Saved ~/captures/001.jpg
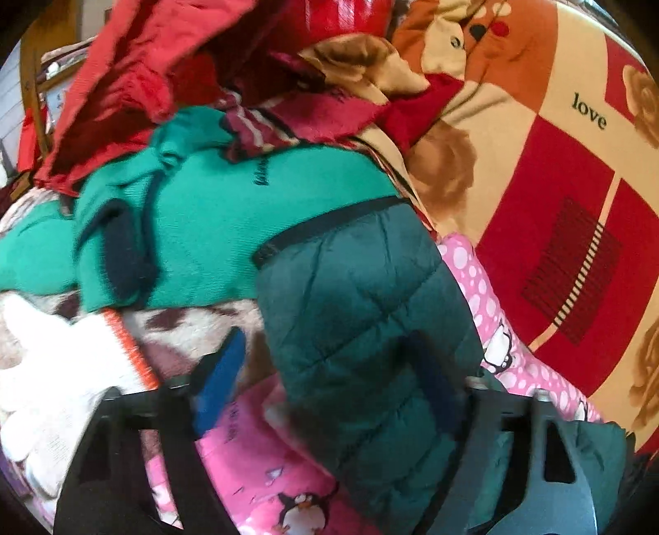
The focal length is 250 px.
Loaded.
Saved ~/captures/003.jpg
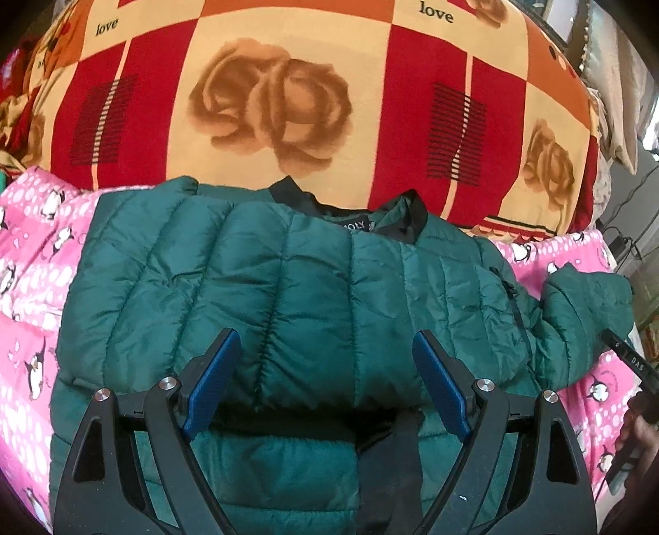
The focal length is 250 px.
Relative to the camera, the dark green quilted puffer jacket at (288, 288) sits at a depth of 6.2 inches.
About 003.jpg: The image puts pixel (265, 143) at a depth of 10.5 inches.
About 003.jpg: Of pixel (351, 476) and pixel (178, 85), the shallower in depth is pixel (351, 476).
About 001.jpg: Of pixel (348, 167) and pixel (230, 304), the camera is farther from pixel (348, 167).
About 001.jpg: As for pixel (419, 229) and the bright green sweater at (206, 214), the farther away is pixel (419, 229).
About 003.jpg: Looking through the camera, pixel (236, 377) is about 4.5 inches away.
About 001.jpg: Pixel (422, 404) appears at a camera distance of 4.8 inches.
